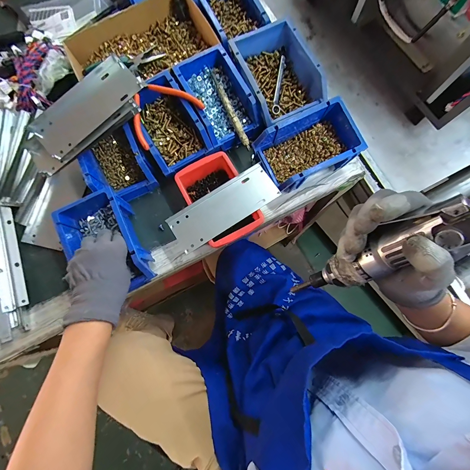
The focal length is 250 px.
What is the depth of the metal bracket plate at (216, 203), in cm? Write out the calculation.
Endpoints: (175, 238), (270, 178)
Real span ≈ 18.4 cm
Span in pixels = sqrt((270 - 175)^2 + (238 - 178)^2) = 112 px
Depth = focal length * real span / span in pixels = 250 * 18.4 / 112 = 41.1 cm
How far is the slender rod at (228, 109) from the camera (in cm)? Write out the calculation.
Endpoints: (210, 70), (249, 150)
Real span ≈ 16.3 cm
Span in pixels = sqrt((249 - 210)^2 + (150 - 70)^2) = 89 px
Depth = focal length * real span / span in pixels = 250 * 16.3 / 89 = 45.8 cm
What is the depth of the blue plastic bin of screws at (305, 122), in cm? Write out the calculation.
Endpoints: (262, 167), (355, 123)
Real span ≈ 18.1 cm
Span in pixels = sqrt((355 - 262)^2 + (167 - 123)^2) = 103 px
Depth = focal length * real span / span in pixels = 250 * 18.1 / 103 = 43.9 cm
